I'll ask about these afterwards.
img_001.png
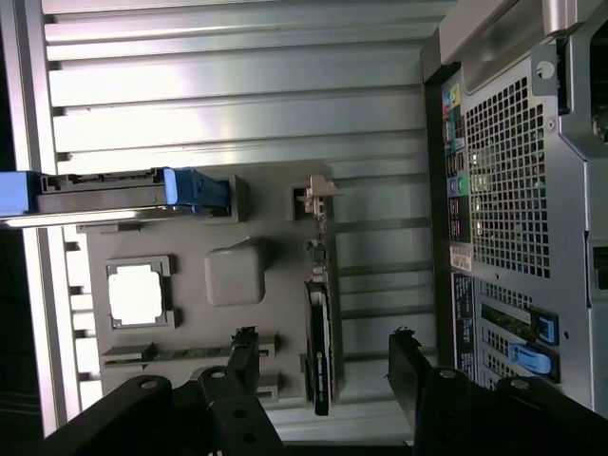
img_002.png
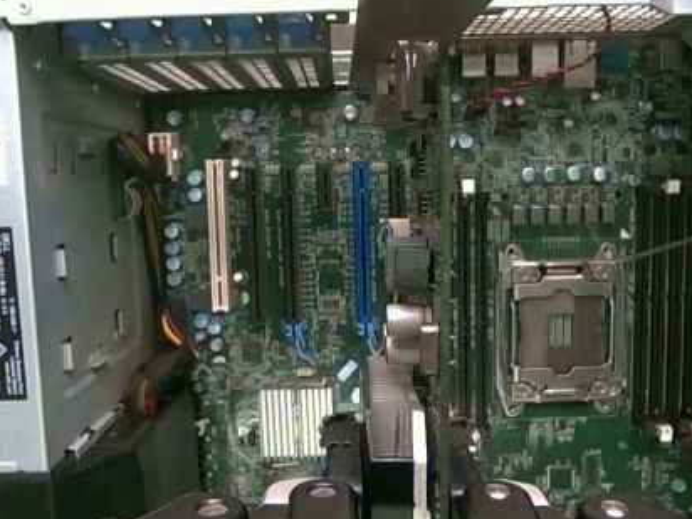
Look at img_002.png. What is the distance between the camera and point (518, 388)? About 15.3 in.
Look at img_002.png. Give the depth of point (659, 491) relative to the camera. About 15.7 in.
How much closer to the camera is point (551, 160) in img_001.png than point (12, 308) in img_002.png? 2.2 in.
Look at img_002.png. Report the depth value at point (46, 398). About 9.8 in.
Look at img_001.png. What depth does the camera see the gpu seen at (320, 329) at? About 10.1 in.
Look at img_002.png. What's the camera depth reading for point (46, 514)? About 9.9 in.
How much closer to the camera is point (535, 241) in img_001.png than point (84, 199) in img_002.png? 3.5 in.
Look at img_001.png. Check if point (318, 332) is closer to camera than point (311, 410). Yes.
